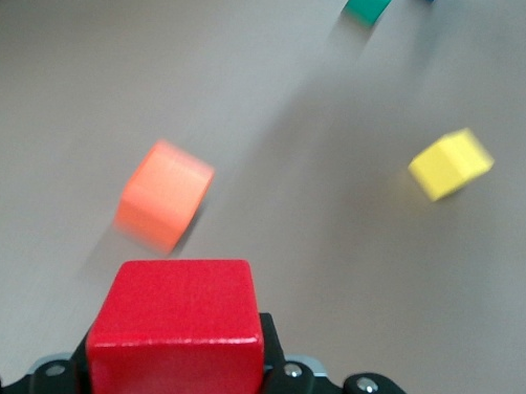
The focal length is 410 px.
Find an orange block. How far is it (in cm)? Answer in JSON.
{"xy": [166, 191], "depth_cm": 29.3}
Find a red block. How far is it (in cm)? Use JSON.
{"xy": [175, 346], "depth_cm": 10.8}
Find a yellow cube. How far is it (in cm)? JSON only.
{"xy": [456, 159], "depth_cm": 42.8}
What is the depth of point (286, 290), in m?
0.330
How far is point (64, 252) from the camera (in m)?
0.289
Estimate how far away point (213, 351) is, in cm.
10.9
